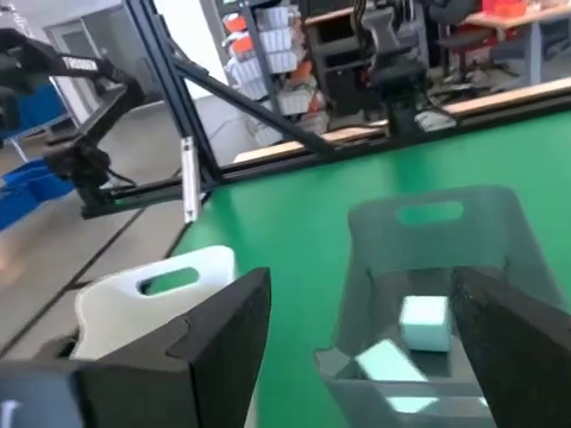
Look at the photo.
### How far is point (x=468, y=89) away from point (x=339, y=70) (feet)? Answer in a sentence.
The distance is about 3.9 feet.

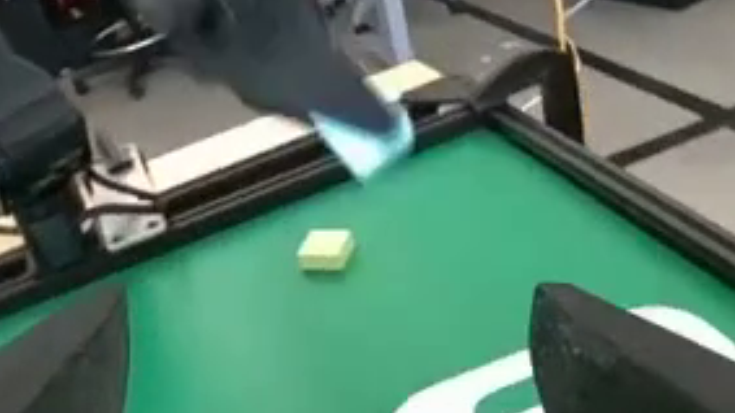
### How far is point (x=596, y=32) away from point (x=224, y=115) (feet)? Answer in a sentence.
The distance is about 4.1 feet.

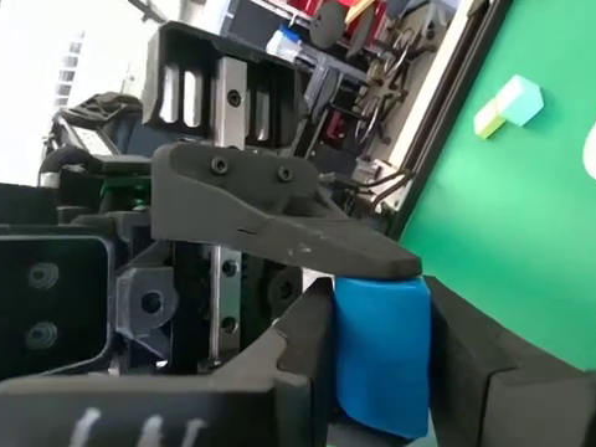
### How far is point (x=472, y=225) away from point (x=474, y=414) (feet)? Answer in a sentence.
The distance is about 1.2 feet.

